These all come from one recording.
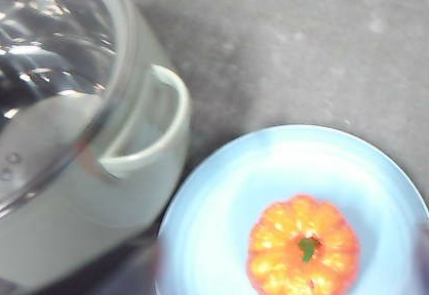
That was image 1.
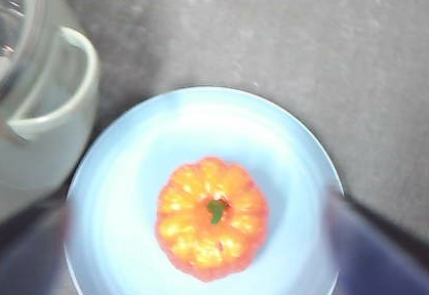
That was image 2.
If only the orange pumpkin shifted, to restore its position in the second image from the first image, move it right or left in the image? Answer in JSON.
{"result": "left"}

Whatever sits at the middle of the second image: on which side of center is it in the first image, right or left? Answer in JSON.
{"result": "right"}

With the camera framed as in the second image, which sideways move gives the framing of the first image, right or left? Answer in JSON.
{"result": "left"}

